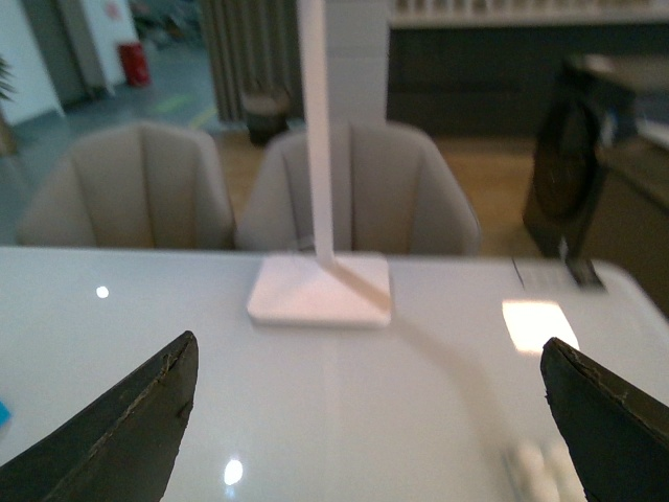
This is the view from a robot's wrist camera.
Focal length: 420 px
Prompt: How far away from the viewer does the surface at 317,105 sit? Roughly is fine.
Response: It's 0.55m away.

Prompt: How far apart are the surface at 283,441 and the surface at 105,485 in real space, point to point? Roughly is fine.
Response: Best guess: 0.42m.

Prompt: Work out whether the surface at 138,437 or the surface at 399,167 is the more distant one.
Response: I'd go with the surface at 399,167.

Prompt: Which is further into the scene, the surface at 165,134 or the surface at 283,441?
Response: The surface at 165,134, I'd say.

